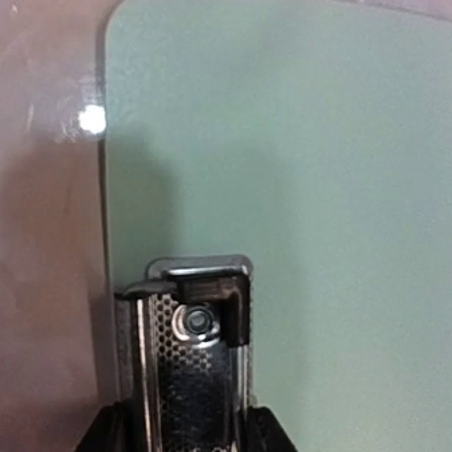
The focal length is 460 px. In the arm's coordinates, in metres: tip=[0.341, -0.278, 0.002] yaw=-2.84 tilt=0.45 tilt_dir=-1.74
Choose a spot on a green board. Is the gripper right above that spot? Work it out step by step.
Green board: at (411, 172)
Where the gripper would land: (187, 428)
Offset right in the picture ≈ 0.060 m
Offset up in the picture ≈ 0.058 m
Picture right, in the arm's axes = (cos(yaw), sin(yaw)) = (cos(-2.84), sin(-2.84)) = (-0.955, -0.297)
Picture up, in the arm's axes = (-sin(yaw), cos(yaw)) = (0.297, -0.955)
Move = offset right × picture right + offset up × picture up = 0.060 × (-0.955, -0.297) + 0.058 × (0.297, -0.955) = (-0.040, -0.073) m
New position = tip + move = (0.341, -0.278) + (-0.040, -0.073) = (0.301, -0.351) m
Length of the move = √((-0.040)² + (-0.073)²) = 0.083 m
Lined up (within 0.02 m)? 0.083 ≥ 0.02, so no
